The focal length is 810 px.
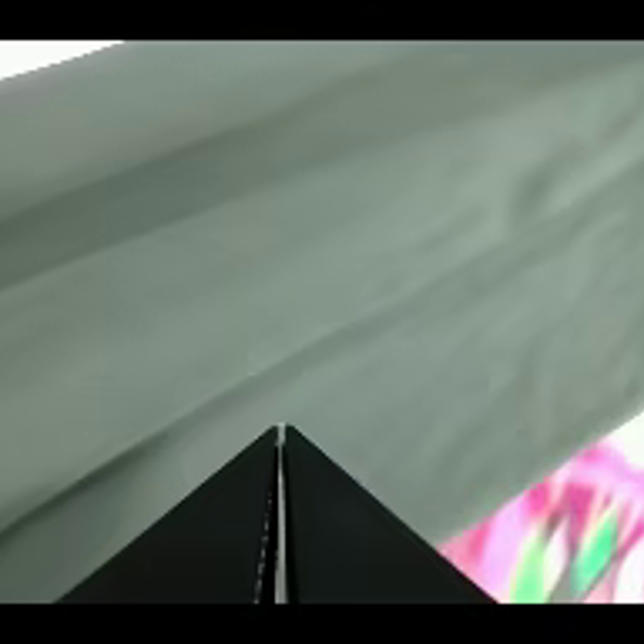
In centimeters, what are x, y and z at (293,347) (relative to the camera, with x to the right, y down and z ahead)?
(-0.9, 0.8, 25.9)

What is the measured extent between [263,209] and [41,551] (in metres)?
0.120

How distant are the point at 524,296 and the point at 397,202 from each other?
7.1 cm

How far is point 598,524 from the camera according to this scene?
0.351 m

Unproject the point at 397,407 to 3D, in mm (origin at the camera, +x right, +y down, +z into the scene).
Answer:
(26, 30, 284)

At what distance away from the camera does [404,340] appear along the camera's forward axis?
28.3 centimetres

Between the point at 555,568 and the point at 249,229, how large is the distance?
0.198m

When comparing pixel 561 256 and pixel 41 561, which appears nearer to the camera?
pixel 41 561

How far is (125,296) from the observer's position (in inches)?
9.00

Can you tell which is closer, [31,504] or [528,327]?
[31,504]

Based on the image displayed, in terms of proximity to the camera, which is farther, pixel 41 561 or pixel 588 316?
pixel 588 316

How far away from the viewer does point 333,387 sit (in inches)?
10.60

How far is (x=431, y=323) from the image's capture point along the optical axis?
0.289m

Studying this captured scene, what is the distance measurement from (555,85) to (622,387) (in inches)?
5.09

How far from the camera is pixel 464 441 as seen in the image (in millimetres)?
303

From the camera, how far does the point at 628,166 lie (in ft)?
1.107

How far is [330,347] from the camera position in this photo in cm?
26.7

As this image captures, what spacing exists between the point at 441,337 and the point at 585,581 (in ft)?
0.454

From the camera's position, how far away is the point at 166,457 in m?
0.239

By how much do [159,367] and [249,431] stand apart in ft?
0.123

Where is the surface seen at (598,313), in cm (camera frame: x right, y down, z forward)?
(11.3, -0.3, 33.6)
